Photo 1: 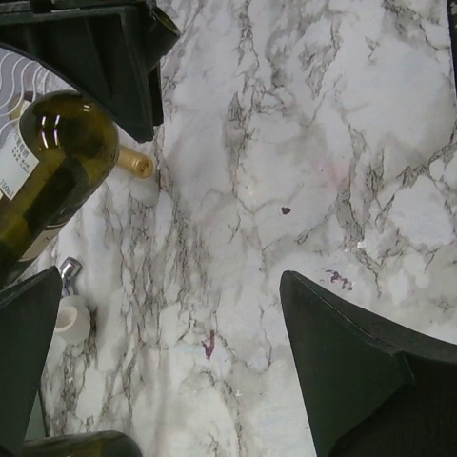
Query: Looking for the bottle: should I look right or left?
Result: left
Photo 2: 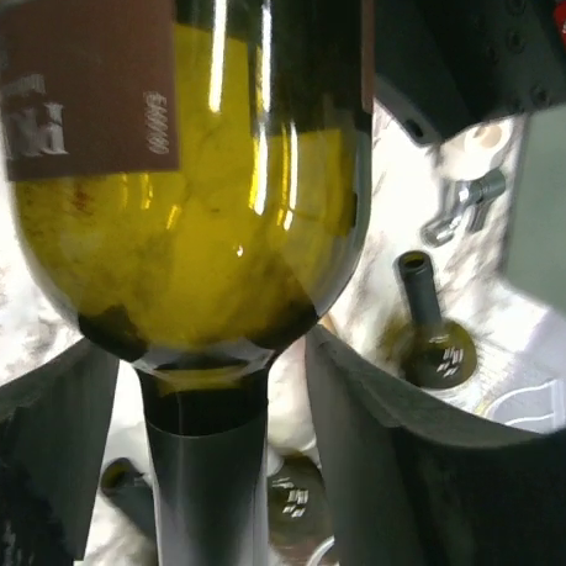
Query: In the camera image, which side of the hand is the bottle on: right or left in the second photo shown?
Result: right
